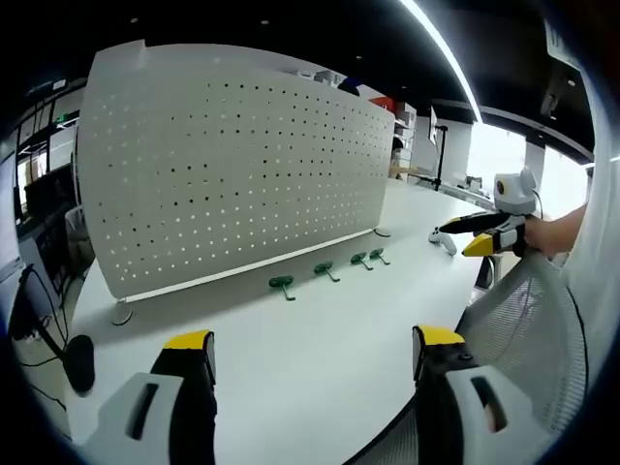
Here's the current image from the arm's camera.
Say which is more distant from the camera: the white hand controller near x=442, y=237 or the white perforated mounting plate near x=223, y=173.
white hand controller
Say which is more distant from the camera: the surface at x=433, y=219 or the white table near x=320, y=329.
surface at x=433, y=219
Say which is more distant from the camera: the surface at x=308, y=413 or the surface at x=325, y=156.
surface at x=325, y=156
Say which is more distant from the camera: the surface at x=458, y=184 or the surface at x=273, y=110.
surface at x=458, y=184
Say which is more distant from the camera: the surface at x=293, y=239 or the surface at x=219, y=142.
surface at x=293, y=239
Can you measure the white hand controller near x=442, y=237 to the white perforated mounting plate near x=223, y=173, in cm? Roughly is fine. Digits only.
61
